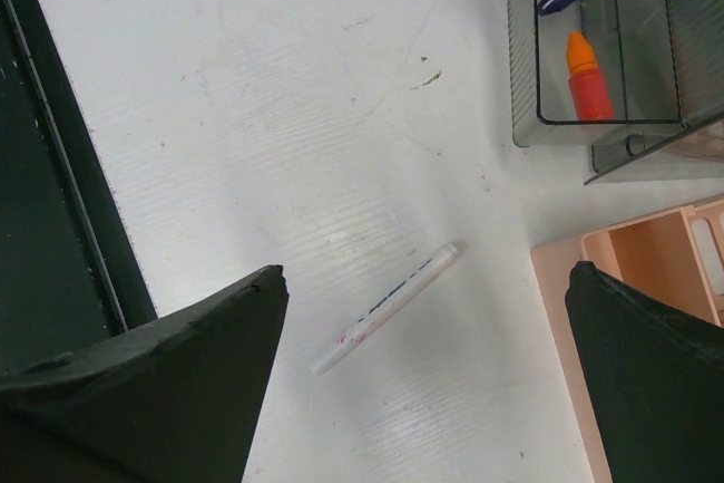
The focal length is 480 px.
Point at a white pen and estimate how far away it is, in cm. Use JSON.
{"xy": [441, 260], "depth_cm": 32.7}
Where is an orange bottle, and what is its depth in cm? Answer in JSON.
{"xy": [588, 84], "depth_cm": 28.3}
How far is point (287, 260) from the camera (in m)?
0.323
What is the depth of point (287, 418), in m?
0.310
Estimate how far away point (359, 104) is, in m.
0.344
